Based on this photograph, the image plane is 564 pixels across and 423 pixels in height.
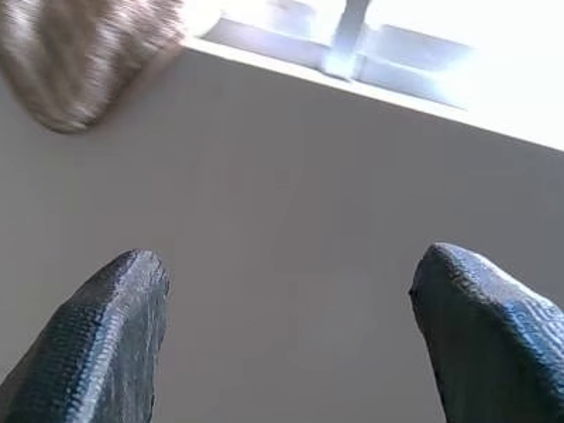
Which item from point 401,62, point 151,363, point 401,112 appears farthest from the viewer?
point 401,62

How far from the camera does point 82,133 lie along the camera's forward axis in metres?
0.305

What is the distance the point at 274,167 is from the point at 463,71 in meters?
0.136

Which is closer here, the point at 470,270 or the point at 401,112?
the point at 470,270

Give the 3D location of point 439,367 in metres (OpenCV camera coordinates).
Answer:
(0.024, 0.024, 0.089)

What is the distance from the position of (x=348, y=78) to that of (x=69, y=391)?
0.252m

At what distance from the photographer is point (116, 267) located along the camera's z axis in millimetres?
89

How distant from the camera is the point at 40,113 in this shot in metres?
0.293

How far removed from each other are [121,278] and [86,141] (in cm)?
24.1

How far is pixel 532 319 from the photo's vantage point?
0.235 feet

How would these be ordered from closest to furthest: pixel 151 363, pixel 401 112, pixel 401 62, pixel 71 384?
pixel 71 384 < pixel 151 363 < pixel 401 112 < pixel 401 62

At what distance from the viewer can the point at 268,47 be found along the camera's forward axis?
319 millimetres

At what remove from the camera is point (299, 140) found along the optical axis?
0.287 metres

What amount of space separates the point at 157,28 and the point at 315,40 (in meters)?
0.093

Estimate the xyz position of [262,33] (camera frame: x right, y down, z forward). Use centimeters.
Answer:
(-1.1, -10.0, 32.5)

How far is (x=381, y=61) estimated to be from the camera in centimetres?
34.3

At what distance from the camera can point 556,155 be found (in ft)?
0.880

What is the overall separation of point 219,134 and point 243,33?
0.227 feet

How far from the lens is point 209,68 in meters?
0.285

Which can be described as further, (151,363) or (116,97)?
(116,97)

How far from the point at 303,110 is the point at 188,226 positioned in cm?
8.8

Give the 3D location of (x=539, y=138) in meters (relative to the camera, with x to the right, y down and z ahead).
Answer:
(0.116, -0.033, 0.268)

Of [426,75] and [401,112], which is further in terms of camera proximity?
[426,75]
